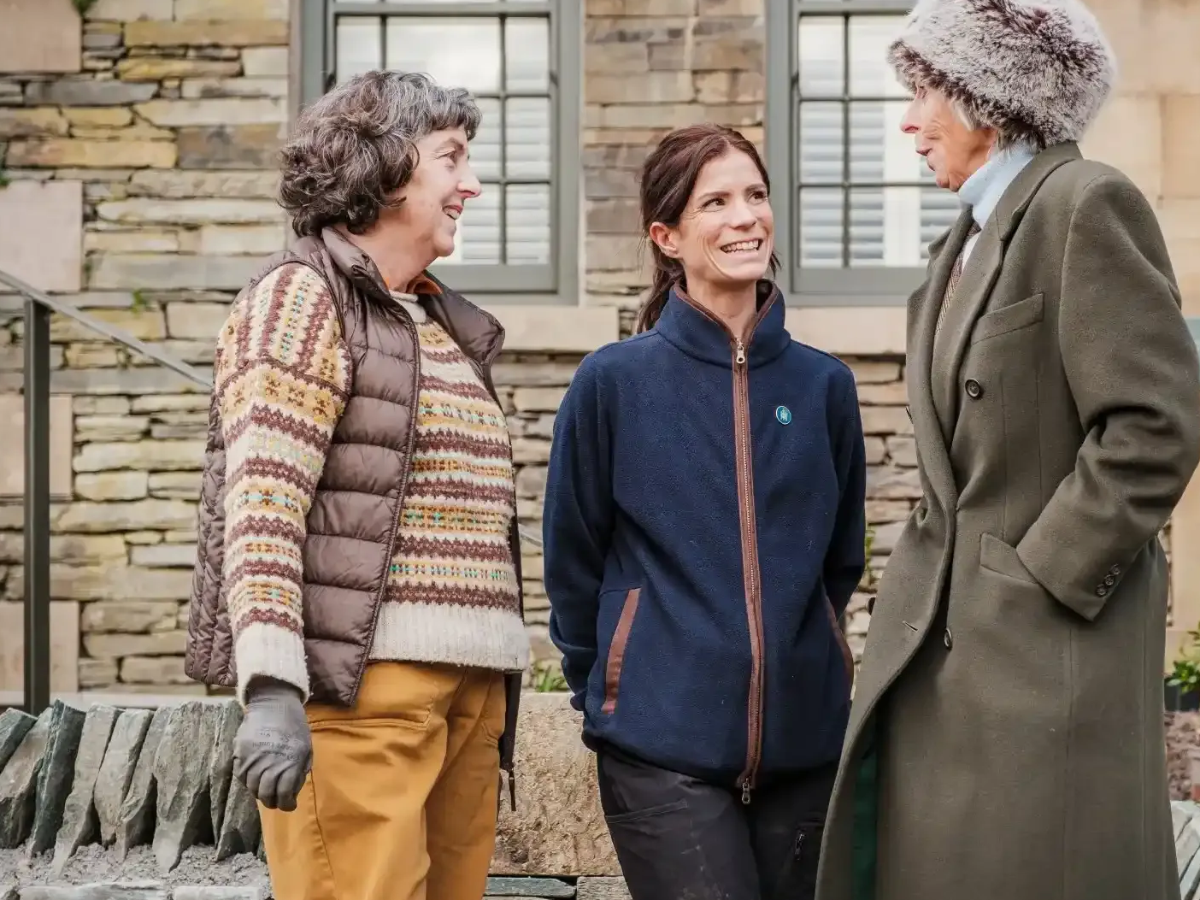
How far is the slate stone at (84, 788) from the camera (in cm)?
416.0
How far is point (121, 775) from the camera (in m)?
4.16
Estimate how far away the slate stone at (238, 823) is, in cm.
405.9
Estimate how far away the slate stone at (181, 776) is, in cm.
410.2
